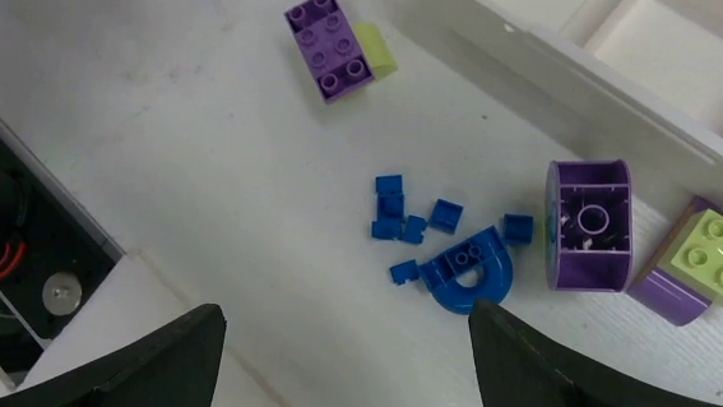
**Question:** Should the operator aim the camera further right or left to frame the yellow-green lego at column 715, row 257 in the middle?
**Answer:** Right.

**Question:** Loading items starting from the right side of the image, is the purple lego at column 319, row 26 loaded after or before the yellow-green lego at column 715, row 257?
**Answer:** After.

